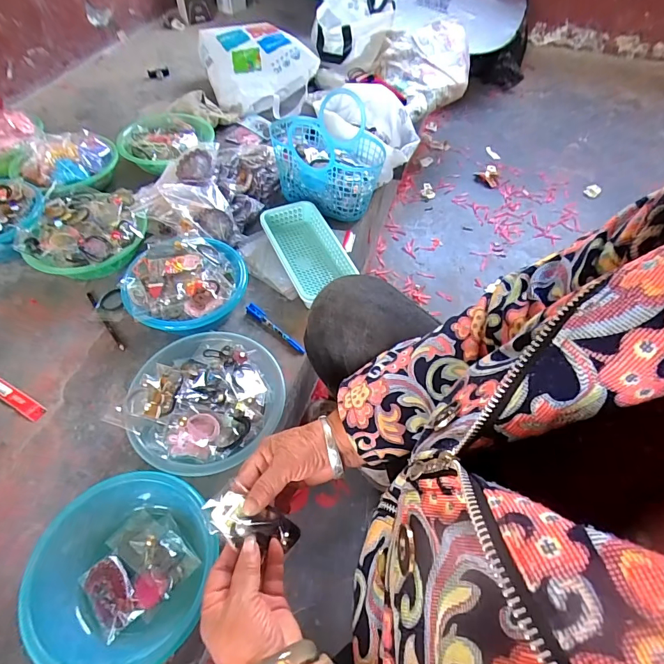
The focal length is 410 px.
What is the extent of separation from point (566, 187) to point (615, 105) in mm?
742

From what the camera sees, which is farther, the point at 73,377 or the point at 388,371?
the point at 73,377

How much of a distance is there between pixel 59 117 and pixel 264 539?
5.056ft

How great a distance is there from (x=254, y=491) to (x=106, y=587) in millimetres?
327

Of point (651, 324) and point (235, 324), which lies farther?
point (235, 324)

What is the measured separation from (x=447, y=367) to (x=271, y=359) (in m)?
0.38

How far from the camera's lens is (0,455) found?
2.138 ft

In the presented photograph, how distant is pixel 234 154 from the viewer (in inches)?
38.99

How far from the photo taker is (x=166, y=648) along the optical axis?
47.3cm

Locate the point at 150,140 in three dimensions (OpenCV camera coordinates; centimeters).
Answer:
(-47.4, -50.0, 107.1)

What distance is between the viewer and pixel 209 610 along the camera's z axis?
34.1cm

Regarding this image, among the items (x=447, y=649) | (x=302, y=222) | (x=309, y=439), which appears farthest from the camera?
(x=302, y=222)

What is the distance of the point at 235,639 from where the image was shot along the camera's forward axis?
310 mm

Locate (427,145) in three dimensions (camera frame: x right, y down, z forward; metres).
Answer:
(0.365, -0.713, 1.567)

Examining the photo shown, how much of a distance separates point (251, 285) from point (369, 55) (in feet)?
3.59

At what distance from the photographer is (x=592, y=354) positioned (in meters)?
0.15

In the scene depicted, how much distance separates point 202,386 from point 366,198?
58.0 cm

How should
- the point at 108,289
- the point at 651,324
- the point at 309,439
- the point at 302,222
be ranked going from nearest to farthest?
the point at 651,324
the point at 309,439
the point at 108,289
the point at 302,222

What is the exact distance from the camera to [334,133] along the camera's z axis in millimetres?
1039

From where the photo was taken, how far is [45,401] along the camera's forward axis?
0.70 meters

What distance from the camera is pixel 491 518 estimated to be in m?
0.13

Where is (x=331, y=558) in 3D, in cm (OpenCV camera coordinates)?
(-0.2, 41.5, 75.0)

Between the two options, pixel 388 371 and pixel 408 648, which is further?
pixel 388 371
